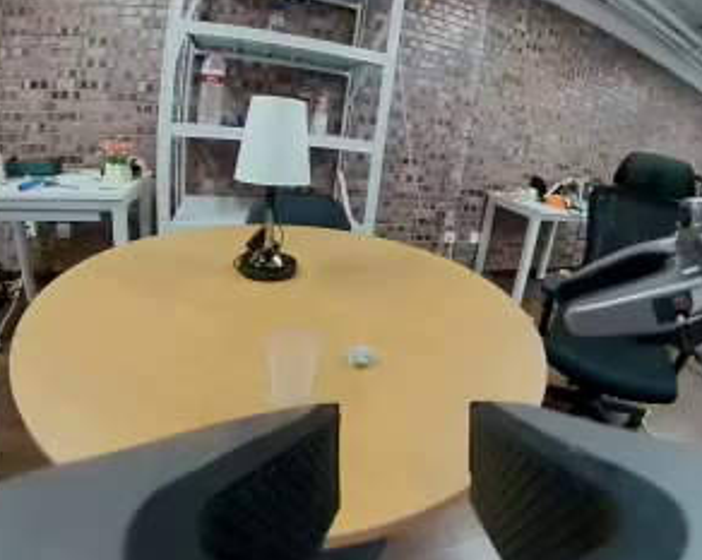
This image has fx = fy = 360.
sensor-to-cup at (294,359) distance: 0.48m.
camera depth of pixel (616,183): 1.33m.
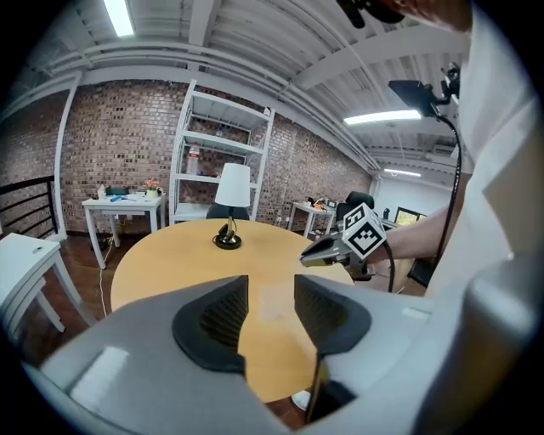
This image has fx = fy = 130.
sensor-to-pixel (275,200) distance: 2.66m.
camera depth of the cup at (272,303): 0.34m.
